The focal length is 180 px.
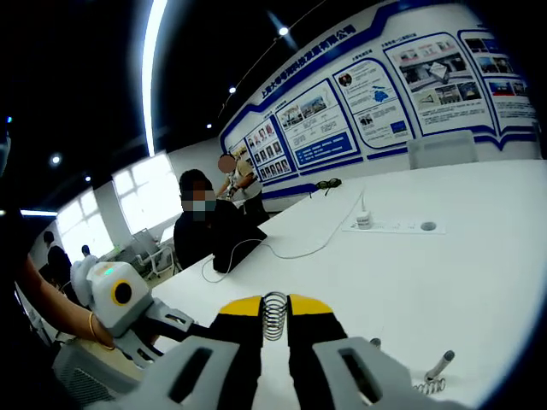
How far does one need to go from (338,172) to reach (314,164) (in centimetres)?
41.5

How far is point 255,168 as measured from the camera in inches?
153.94

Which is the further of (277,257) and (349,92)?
(349,92)

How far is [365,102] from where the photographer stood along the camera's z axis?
63.27 inches

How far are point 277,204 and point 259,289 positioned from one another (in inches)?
144.09

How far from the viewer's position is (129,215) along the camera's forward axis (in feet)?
10.808

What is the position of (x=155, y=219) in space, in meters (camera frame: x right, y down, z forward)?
(-2.972, 0.213, 3.710)

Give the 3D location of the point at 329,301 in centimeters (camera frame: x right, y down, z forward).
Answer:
(8.5, 14.6, 25.4)

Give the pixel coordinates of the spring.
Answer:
(273, 313)

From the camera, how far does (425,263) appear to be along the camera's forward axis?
0.217 meters

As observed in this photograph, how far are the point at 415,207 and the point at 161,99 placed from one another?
3661mm

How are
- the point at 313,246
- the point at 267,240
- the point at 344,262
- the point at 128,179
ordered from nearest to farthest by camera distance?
the point at 344,262
the point at 313,246
the point at 267,240
the point at 128,179

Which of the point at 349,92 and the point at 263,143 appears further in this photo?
the point at 263,143

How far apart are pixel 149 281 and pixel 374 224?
4052 mm

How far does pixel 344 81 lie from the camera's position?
163.6 cm

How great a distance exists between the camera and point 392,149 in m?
1.657

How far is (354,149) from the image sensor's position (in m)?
2.055

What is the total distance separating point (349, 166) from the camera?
2251mm
